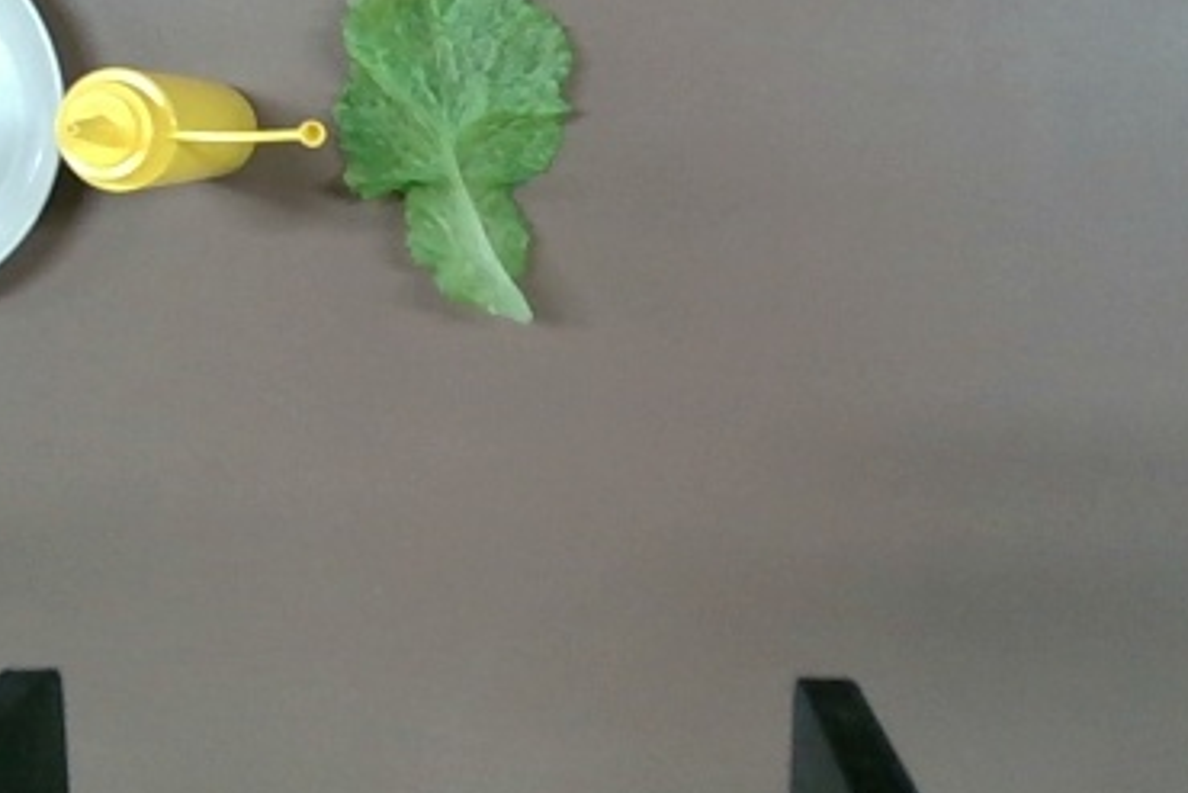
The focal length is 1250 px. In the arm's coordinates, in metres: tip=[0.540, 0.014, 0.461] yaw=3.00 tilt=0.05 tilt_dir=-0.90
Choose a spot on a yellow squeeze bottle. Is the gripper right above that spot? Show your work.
Yellow squeeze bottle: at (139, 130)
Where the gripper would land: (522, 306)
Error right in the image ≈ -0.141 m
Error up in the image ≈ 0.083 m
Image right, in the arm's axes = (cos(yaw), sin(yaw)) = (cos(3.00), sin(3.00)) = (-0.990, 0.141)
Image up, in the arm's axes = (-sin(yaw), cos(yaw)) = (-0.141, -0.990)
Move = error right · image right + error up · image up = -0.141 · (-0.990, 0.141) + 0.083 · (-0.141, -0.990) = (0.128, -0.102) m
Target = tip + move = (0.540, 0.014) + (0.128, -0.102) = (0.668, -0.088) m
Distance to move = √(0.128² + (-0.102)²) = 0.164 m
Lined up (within 0.02 m)? 0.164 ≥ 0.02, so no
